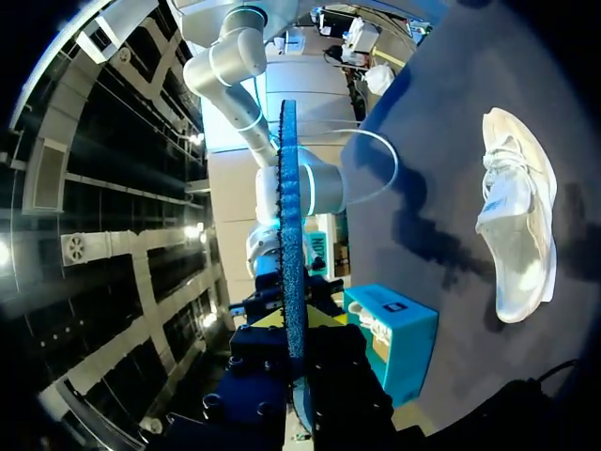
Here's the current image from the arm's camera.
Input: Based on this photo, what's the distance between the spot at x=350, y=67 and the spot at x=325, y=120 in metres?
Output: 0.74 m.
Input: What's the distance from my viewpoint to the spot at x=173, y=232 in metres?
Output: 4.95 m.
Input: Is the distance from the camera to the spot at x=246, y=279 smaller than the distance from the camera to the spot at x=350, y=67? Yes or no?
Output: No.
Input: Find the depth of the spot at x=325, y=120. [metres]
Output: 2.07 m.
